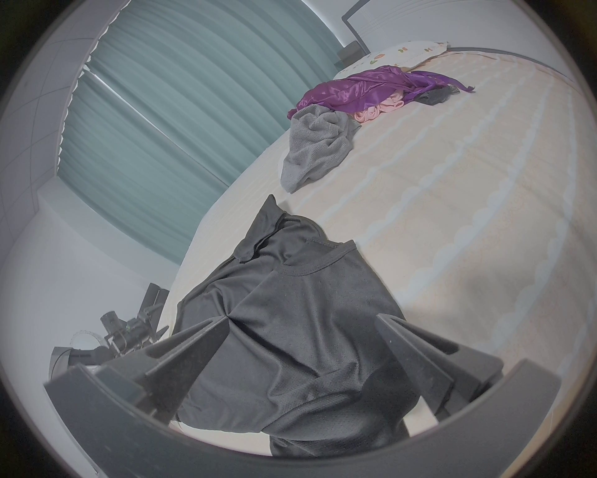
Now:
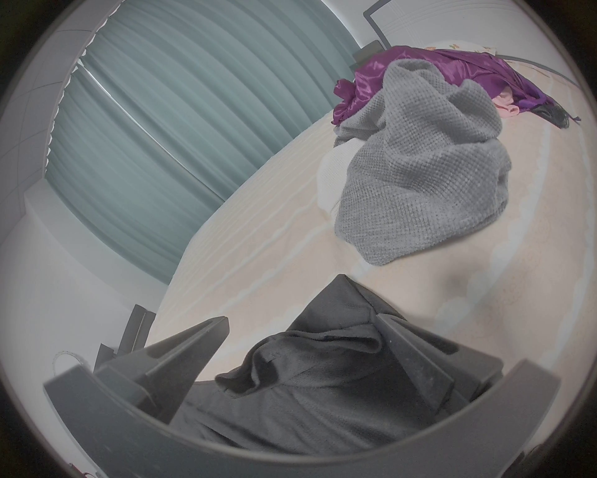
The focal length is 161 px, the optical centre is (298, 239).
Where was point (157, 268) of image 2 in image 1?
[169, 250]
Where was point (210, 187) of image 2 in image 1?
[216, 174]
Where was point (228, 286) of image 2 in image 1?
[236, 224]
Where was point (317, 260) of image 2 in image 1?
hidden
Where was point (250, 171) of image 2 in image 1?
[249, 159]
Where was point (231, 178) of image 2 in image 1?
[233, 166]
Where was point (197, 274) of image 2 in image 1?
[214, 231]
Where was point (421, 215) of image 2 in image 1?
[296, 172]
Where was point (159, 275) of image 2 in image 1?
[171, 256]
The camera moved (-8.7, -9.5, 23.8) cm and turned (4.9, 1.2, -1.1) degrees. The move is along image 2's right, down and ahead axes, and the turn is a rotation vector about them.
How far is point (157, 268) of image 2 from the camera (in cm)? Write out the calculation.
Same point in image 1: (169, 250)
Lens distortion: too large to triangulate
Depth ~ 165.5 cm
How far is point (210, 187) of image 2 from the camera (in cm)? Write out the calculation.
Same point in image 1: (216, 174)
Lens distortion: too large to triangulate
Depth ~ 122.7 cm
